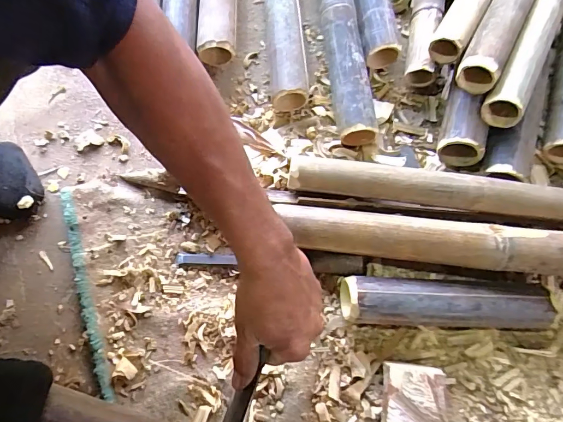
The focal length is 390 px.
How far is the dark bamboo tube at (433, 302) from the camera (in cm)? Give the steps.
Opposite edges: (340, 300), (553, 306)
True span ≈ 26.9 cm
Span in the image = √((553 - 340)² + (306 - 300)²) = 213 px
Depth = focal length · true span / span in the image = 390 · 26.9 / 213 = 49.3 cm
